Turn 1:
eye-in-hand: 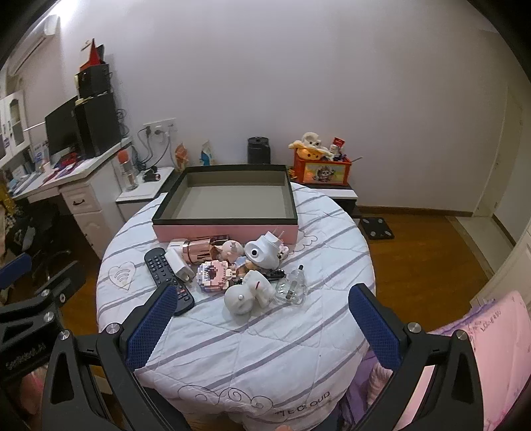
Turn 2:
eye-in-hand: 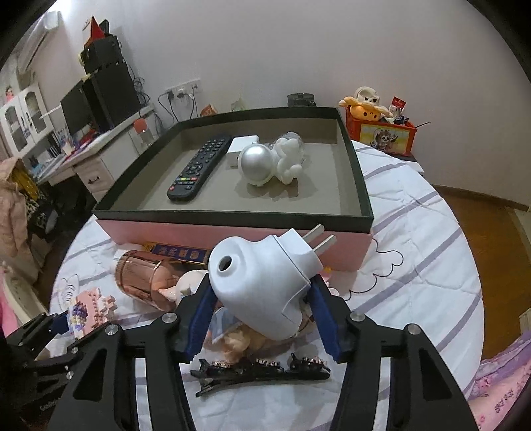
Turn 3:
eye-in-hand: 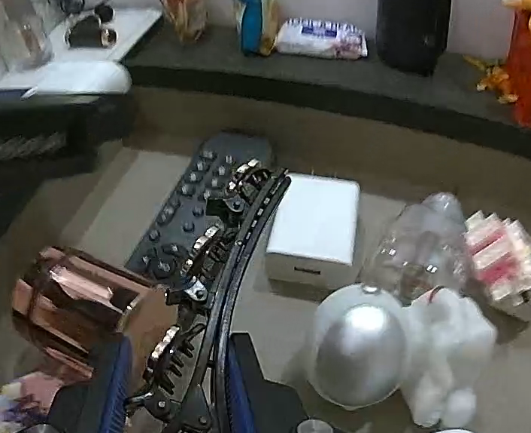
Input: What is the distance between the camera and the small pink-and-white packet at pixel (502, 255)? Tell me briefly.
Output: That's 17.6 cm.
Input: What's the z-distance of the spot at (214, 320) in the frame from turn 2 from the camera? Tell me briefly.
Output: Depth: 12.5 cm.
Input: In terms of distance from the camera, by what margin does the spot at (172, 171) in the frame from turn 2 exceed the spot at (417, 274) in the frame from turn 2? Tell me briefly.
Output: The spot at (172, 171) in the frame from turn 2 is farther by 16.9 cm.
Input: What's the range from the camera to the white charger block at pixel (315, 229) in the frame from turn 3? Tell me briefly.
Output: I'd estimate 21.2 cm.
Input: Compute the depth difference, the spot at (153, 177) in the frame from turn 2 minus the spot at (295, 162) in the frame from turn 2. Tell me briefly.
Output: The spot at (153, 177) in the frame from turn 2 is 7.6 cm farther back.
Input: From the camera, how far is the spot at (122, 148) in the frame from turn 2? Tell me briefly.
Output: Approximately 84.1 cm.
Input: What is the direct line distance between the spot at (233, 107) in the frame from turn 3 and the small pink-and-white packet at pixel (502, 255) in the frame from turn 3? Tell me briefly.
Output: Roughly 16.3 cm.
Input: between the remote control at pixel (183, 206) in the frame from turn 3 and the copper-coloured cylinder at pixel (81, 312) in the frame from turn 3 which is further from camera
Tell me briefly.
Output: The remote control, I'd say.
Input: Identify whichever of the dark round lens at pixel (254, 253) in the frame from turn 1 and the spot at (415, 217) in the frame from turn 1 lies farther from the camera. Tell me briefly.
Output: I'd go with the spot at (415, 217) in the frame from turn 1.
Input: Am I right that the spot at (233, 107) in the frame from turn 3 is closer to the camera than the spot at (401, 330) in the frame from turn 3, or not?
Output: No.
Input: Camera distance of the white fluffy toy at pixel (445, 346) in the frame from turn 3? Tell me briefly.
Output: Roughly 14.6 cm from the viewpoint.
